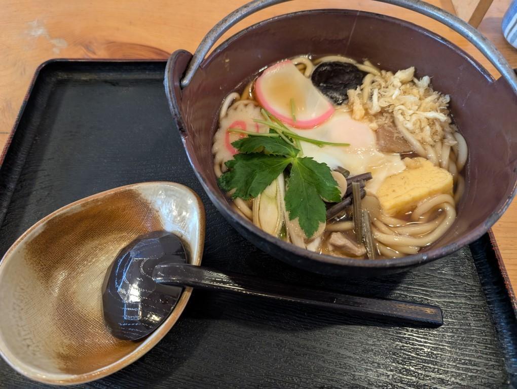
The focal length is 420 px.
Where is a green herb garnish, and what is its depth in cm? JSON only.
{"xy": [270, 166], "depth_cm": 23.8}
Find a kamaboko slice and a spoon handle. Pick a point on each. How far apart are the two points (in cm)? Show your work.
Kamaboko slice: at (292, 96), depth ≈ 28.4 cm
Spoon handle: at (295, 294), depth ≈ 22.1 cm
Offset across the image ≈ 12.0 cm
Depth offset = 28.4 - 22.1 = 6.3 cm
Distance = √(offset across the image² + depth offset²) = √(12.0² + 6.3²) = 13.6 cm
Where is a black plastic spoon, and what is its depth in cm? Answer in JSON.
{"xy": [170, 273], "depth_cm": 21.8}
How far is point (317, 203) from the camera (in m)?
0.227
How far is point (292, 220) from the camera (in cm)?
23.1
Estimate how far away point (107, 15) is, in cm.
38.5
